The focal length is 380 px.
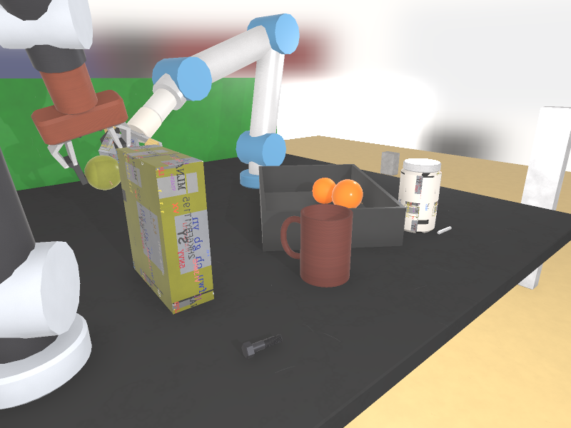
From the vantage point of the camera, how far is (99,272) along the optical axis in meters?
0.622

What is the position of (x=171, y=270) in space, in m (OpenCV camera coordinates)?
(-0.146, 0.073, 0.491)

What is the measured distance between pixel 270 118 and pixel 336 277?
2.047ft

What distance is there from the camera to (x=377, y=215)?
0.690 metres

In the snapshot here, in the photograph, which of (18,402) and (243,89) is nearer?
(18,402)

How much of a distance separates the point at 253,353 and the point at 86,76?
482mm

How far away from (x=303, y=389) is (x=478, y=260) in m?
0.426

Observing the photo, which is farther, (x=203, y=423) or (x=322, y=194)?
(x=322, y=194)

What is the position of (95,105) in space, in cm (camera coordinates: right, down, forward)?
(-31.0, -17.8, 62.7)

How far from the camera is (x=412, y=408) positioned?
118.8 centimetres

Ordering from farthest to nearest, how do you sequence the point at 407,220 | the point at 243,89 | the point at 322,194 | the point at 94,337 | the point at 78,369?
the point at 243,89, the point at 322,194, the point at 407,220, the point at 94,337, the point at 78,369

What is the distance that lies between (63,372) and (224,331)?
0.174 meters

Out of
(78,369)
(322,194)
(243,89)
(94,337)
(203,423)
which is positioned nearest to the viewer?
(203,423)

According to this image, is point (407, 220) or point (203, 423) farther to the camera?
point (407, 220)

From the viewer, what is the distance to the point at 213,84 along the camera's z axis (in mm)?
1398

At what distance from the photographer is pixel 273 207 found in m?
0.921

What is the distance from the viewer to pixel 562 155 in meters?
1.632

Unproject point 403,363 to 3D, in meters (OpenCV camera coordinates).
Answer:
(0.132, 0.167, 0.427)

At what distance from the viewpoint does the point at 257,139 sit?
1066 mm

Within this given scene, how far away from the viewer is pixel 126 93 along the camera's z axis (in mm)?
1215

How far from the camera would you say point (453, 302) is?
53.2 cm

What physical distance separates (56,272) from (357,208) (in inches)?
18.73

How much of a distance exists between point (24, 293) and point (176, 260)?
17.5 centimetres
